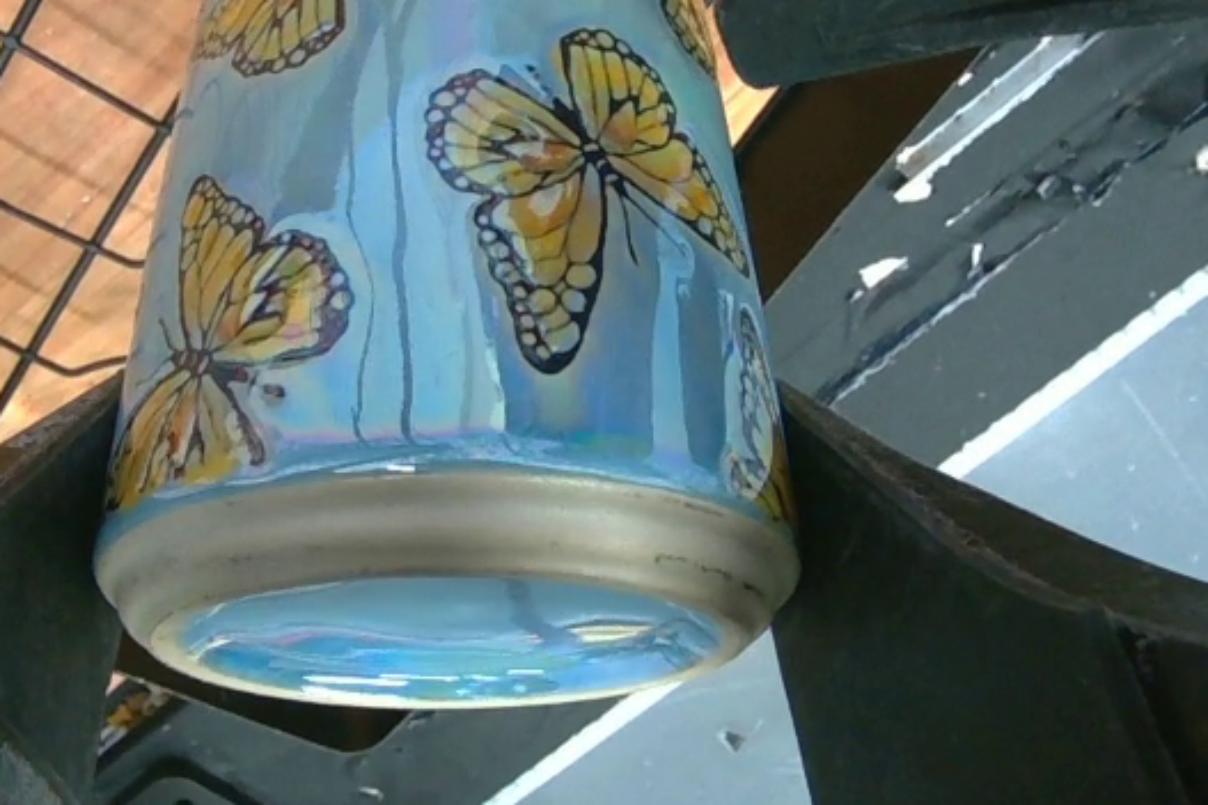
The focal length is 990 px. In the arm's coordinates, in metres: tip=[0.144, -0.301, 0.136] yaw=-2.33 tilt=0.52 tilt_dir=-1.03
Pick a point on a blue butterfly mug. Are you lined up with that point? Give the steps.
Blue butterfly mug: pixel (450, 489)
Going straight down, the gripper lands at: (455, 392)
Error right in the picture ≈ -0.009 m
Error up in the picture ≈ 0.023 m (measured parallel to the ground, though from here the point appears below the landing spot)
Picture right, in the arm's axes = (cos(yaw), sin(yaw)) = (cos(-2.33), sin(-2.33)) = (-0.688, -0.725)
Picture up, in the arm's axes = (-sin(yaw), cos(yaw)) = (0.725, -0.688)
Move = error right × picture right + error up × picture up = -0.009 × (-0.688, -0.725) + 0.023 × (0.725, -0.688) = (0.023, -0.009) m
New position = tip + move = (0.144, -0.301) + (0.023, -0.009) = (0.167, -0.310) m
Length of the move = √(0.023² + (-0.009)²) = 0.025 m
Lined up (within 0.02 m)? 0.025 ≥ 0.02, so no
